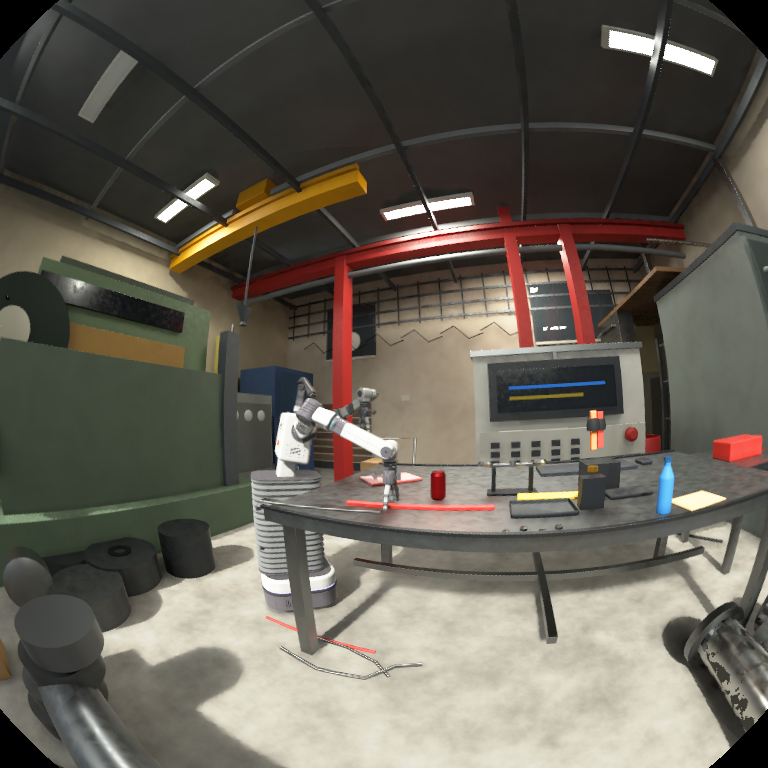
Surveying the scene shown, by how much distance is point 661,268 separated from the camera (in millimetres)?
2403

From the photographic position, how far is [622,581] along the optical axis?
4.264 ft

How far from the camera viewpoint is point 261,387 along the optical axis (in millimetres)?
5575

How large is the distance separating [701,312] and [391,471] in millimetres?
3616

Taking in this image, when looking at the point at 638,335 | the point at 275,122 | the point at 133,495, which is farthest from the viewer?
the point at 638,335

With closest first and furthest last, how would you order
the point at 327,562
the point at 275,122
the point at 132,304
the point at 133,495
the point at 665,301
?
the point at 327,562
the point at 133,495
the point at 132,304
the point at 275,122
the point at 665,301

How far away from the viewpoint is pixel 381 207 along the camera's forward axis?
4.162 metres

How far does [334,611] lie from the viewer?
149.4 centimetres

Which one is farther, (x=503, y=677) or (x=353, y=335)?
(x=353, y=335)

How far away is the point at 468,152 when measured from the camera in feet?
9.558

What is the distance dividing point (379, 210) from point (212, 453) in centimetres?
414.3

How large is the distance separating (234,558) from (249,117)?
4.416m

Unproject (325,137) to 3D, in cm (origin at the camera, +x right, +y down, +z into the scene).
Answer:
(-68.4, -288.4, 268.1)

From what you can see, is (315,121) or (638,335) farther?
(638,335)

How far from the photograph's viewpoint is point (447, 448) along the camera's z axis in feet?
19.576

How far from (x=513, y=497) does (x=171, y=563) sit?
2325mm

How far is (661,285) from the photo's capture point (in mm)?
2754

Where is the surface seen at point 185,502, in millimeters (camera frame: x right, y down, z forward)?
(-1830, 1092, 2231)

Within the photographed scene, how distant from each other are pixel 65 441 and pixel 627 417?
16.237 feet

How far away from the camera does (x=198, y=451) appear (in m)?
2.660

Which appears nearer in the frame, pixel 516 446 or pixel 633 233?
pixel 516 446

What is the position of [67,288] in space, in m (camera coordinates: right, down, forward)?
(-2.622, -0.791, 1.428)

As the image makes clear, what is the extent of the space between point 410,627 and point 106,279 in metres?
3.594
